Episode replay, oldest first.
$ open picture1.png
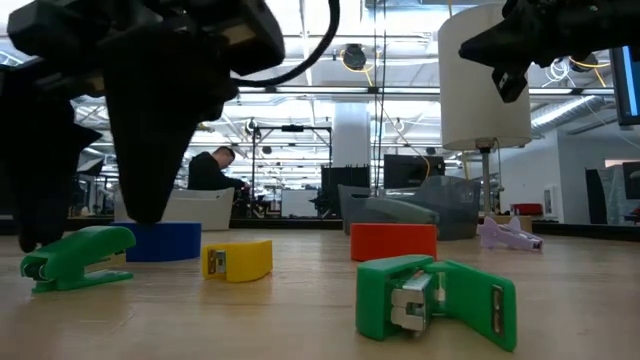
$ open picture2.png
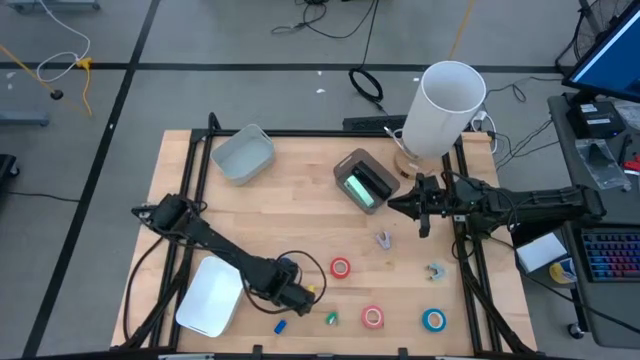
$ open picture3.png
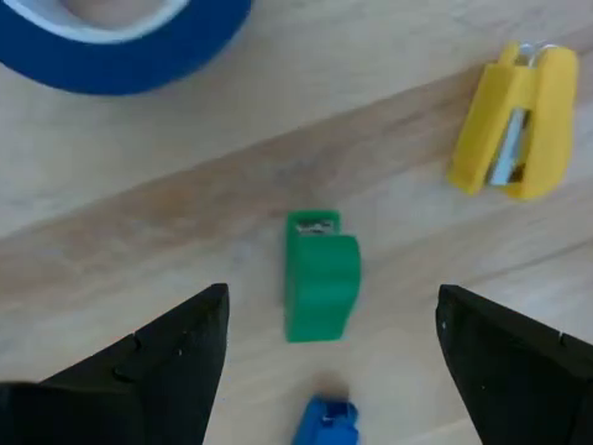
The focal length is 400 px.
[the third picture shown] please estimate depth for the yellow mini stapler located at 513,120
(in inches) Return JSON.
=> {"value_in": 4.3}
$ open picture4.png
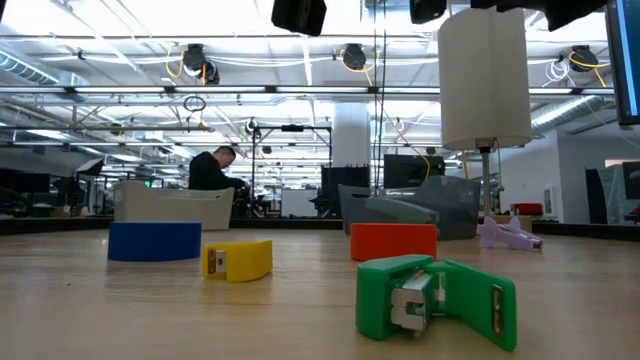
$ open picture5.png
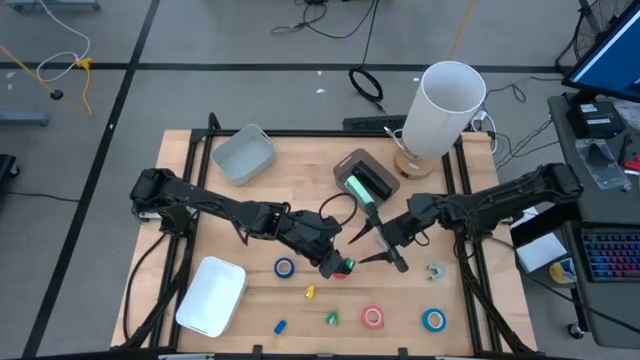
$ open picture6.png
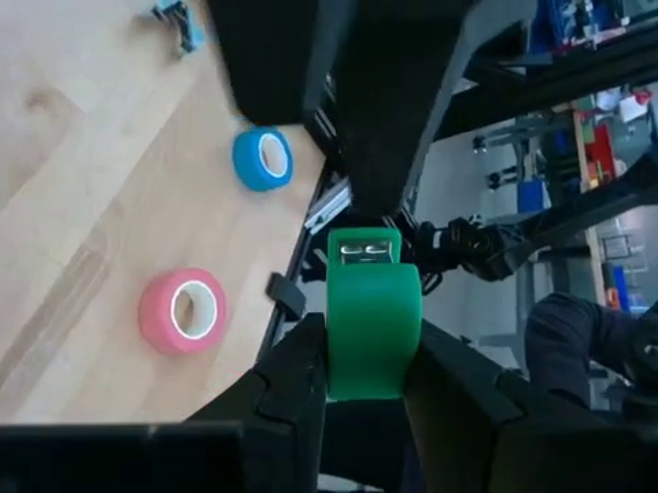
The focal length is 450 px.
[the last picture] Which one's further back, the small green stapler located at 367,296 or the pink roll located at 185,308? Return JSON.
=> {"value": "pink roll"}
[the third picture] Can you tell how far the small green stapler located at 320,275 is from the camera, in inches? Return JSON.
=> {"value_in": 4.2}
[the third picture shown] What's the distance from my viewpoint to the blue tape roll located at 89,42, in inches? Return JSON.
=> {"value_in": 2.9}
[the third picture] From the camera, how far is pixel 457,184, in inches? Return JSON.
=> {"value_in": 4.6}
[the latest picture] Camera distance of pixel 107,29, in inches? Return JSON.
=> {"value_in": 12.8}
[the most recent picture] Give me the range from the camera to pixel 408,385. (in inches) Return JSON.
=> {"value_in": 3.7}
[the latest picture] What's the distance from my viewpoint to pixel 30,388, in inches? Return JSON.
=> {"value_in": 9.7}
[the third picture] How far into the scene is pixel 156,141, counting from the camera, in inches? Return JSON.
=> {"value_in": 4.1}
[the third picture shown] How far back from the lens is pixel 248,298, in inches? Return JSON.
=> {"value_in": 5.0}
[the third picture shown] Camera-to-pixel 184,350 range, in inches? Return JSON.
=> {"value_in": 2.9}
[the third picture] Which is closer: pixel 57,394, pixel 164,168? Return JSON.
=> {"value": "pixel 57,394"}
